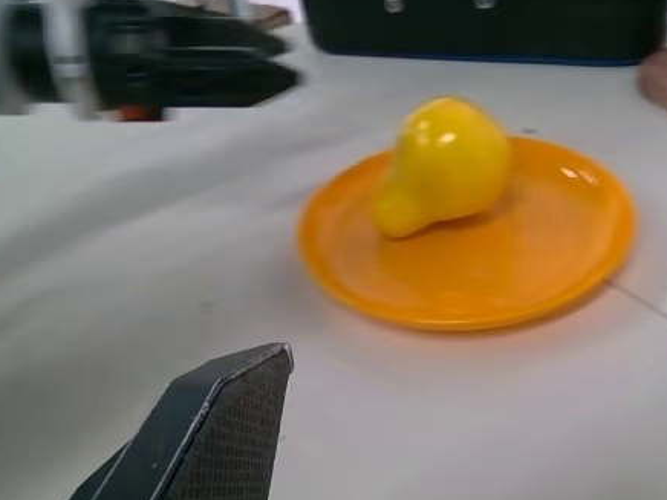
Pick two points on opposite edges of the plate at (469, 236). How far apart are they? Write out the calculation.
Physical span ≈ 18.9 cm
Opposite edges: (301, 255), (634, 218)
Span in the image = √((634 - 301)² + (255 - 218)²) = 335 px
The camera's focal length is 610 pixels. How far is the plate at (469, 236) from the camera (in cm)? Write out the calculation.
Depth = focal length × physical span / span in the image = 610 × 18.9 / 335 = 34.4 cm
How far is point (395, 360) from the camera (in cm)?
30.4
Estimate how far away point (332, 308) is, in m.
0.338
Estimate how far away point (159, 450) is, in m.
0.066
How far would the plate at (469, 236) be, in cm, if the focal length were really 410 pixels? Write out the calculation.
Depth = focal length × physical span / span in the image = 410 × 18.9 / 335 = 23.1 cm
